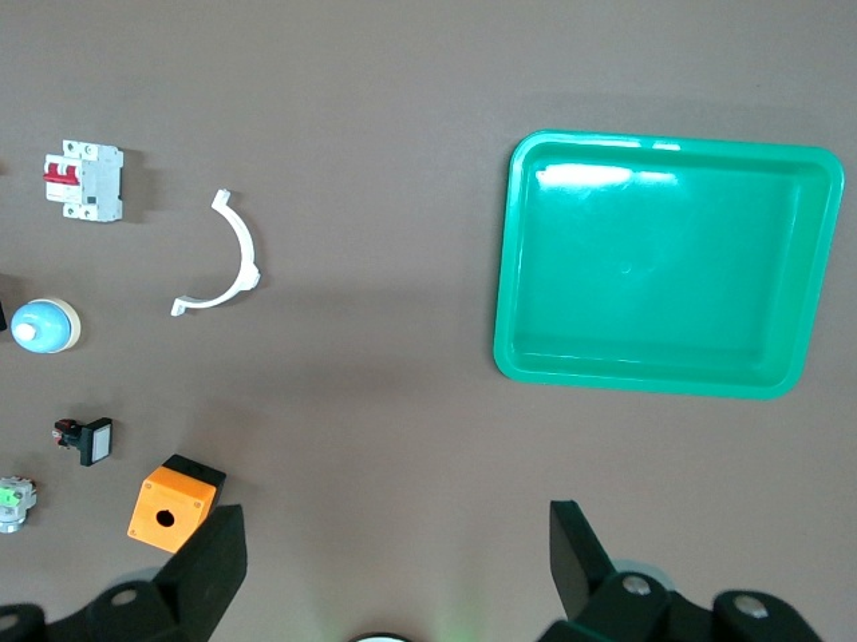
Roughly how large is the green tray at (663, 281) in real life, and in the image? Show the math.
Actual size ≈ 33.0 cm
Opposite edges: (501, 250), (823, 277)
Apparent size = √((823 - 501)² + (277 - 250)²) = 323 px
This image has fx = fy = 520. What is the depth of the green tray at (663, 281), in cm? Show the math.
Distance from the camera = focal length × actual size / apparent size = 520 × 33.0 / 323 = 53.1 cm
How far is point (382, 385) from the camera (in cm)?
60.1
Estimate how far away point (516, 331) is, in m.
0.579
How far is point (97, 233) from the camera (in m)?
0.579
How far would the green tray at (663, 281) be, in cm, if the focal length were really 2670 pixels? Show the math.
Distance from the camera = focal length × actual size / apparent size = 2670 × 33.0 / 323 = 272.8 cm
